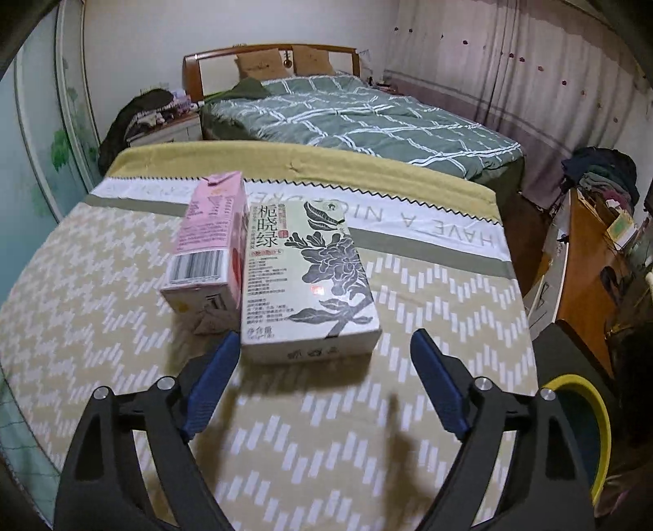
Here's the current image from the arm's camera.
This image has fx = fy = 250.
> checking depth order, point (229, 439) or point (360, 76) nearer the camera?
It's point (229, 439).
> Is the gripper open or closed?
It is open.
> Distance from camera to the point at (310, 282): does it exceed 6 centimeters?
yes
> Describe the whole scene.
A bedroom is seen from behind a black gripper with blue pads, which faces two boxes standing on a surface covered with a beige and white patterned cloth. One box is pink and the other is white with a dark floral design. Behind them are a bed with a green and white cover, pale curtains, and a wooden-topped desk with clothes and other items on it.
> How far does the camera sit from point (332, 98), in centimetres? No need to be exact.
The depth is 144 centimeters.
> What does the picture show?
An open gripper is in front of a pink box and a white floral box on a patterned cloth in a bedroom.
